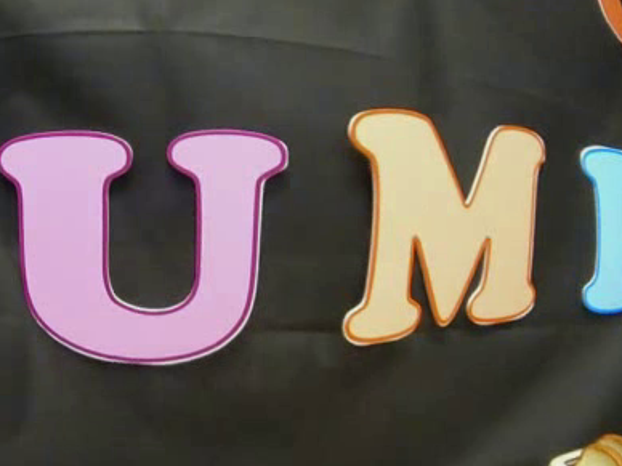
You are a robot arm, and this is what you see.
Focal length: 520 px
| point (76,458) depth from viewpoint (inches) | 18.5 |
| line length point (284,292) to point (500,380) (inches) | 15.0 |
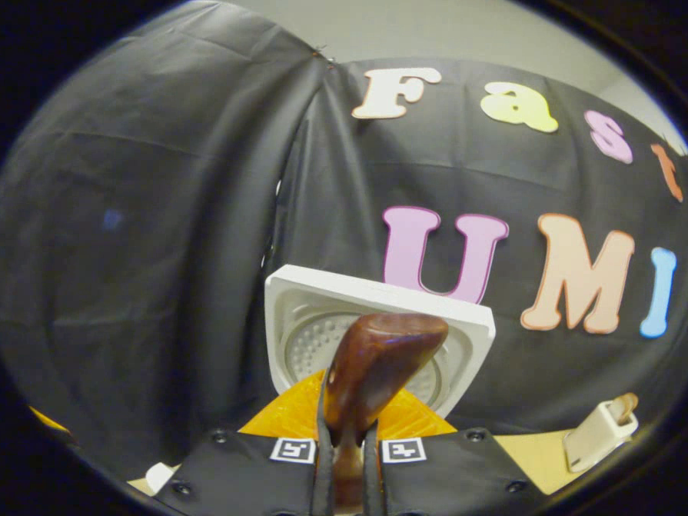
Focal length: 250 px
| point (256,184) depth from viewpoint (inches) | 23.5 |
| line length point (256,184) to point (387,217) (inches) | 14.1 |
